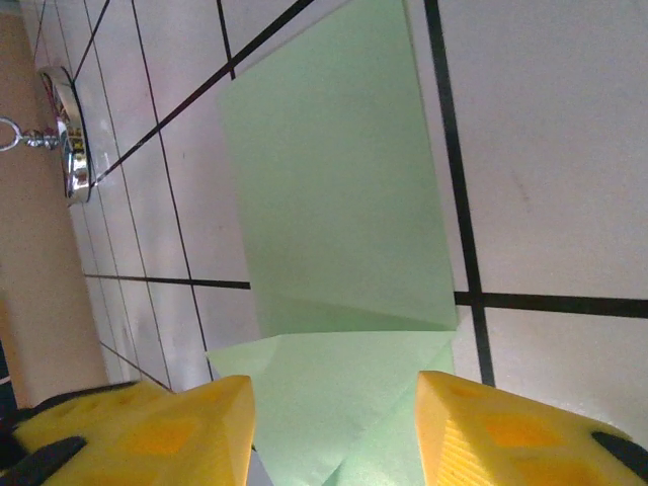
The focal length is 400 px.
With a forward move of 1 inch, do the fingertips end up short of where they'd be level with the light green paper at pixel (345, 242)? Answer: Yep.
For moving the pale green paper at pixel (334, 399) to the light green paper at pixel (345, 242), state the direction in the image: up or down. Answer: Up.
